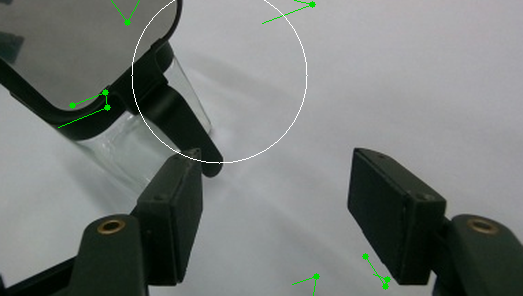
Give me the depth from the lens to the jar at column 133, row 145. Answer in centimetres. Roughly 22.5 centimeters.
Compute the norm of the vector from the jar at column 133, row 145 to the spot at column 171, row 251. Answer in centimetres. It comes to 17.7 centimeters.
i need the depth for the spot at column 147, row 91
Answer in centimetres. Looks like 13.2 centimeters.
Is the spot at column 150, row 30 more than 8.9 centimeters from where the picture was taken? yes
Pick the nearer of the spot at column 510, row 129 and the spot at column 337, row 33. That's the spot at column 510, row 129.
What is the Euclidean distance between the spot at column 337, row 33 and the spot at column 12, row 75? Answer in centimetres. That's roughly 22.7 centimeters.
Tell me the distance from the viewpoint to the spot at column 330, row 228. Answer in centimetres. Roughly 16.1 centimeters from the viewpoint.
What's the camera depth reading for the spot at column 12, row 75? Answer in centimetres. Estimated at 8.2 centimeters.
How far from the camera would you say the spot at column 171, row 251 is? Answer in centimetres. About 6.8 centimeters from the camera.
